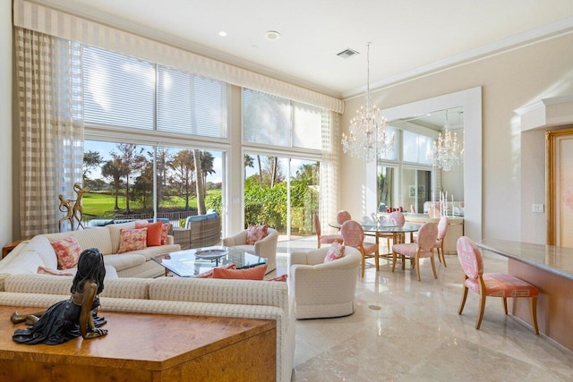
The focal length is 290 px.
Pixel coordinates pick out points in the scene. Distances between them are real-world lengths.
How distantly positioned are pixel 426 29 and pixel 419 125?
2.36 m

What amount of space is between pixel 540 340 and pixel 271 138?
5.73 meters

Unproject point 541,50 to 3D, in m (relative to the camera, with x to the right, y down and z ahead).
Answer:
(4.26, -2.35, 4.91)

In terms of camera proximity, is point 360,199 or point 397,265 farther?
point 360,199

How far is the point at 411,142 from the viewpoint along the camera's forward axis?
7.07 metres

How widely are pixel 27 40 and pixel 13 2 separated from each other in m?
0.47

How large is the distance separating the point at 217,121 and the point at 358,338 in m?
4.85

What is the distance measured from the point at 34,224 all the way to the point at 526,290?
19.2ft

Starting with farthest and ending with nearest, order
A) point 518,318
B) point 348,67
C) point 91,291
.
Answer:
point 348,67, point 518,318, point 91,291

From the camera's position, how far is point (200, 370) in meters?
1.30

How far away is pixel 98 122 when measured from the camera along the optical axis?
185 inches

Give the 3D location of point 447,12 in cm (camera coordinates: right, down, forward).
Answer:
(243, -269, 444)

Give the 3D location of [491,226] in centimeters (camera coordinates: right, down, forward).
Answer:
(386, 67, 552)

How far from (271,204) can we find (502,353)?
17.5 ft

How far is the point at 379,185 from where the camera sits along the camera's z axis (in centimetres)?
752

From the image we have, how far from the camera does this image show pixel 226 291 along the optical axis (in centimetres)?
174

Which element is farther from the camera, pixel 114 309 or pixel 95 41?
pixel 95 41

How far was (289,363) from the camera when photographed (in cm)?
208

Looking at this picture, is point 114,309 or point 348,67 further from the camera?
point 348,67

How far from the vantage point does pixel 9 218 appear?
3.89 metres

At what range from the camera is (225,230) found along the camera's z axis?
6172 millimetres

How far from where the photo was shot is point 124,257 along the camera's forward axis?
3.92 metres

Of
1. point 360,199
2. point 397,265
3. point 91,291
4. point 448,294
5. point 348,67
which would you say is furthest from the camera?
point 360,199
